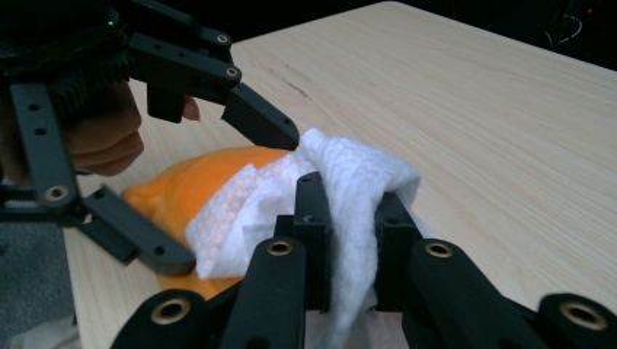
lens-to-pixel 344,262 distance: 7.5 centimeters
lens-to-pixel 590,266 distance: 20.8 centimeters
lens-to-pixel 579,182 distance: 26.2 centimeters
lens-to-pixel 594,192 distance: 25.4 centimeters
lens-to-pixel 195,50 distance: 16.6 centimeters
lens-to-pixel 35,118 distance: 11.3 centimeters
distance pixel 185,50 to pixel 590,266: 28.1 centimeters
